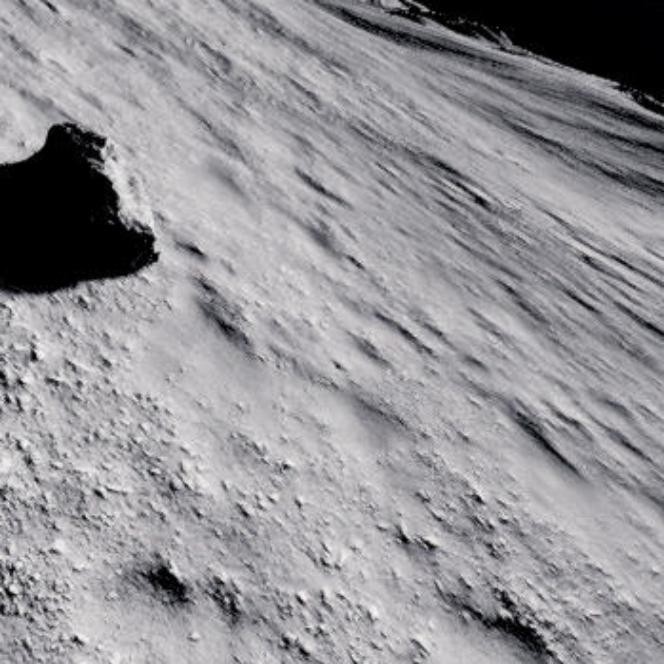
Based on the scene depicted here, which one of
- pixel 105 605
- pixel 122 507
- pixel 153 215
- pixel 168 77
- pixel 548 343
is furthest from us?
pixel 168 77

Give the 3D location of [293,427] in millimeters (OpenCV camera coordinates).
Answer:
(-342, 801, 5417)

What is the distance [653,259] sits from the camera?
71.9ft

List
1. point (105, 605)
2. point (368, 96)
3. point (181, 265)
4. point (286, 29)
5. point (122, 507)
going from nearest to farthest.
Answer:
point (105, 605)
point (122, 507)
point (181, 265)
point (368, 96)
point (286, 29)

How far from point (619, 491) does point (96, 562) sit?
6.25 metres

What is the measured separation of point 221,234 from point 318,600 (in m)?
4.78

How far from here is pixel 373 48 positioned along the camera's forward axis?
4178 centimetres

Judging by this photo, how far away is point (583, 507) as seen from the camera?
22.6 ft

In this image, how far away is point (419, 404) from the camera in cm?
689

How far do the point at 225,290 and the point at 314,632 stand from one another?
3.68m

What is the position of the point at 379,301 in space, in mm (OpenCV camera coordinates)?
(654, -467, 8581)

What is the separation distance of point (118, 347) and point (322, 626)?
102 inches

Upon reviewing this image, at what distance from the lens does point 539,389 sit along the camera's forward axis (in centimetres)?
889

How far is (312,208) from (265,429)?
19.6ft

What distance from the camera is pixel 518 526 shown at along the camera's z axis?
6.02 meters

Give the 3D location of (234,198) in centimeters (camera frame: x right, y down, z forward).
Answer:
(-145, -201, 885)

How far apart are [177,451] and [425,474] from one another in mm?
2490

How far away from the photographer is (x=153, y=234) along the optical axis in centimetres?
582

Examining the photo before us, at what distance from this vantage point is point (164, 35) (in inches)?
602

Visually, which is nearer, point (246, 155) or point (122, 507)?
point (122, 507)

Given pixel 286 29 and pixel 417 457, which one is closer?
pixel 417 457

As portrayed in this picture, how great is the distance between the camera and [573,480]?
7.26 meters

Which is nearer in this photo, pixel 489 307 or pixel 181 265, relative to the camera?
pixel 181 265
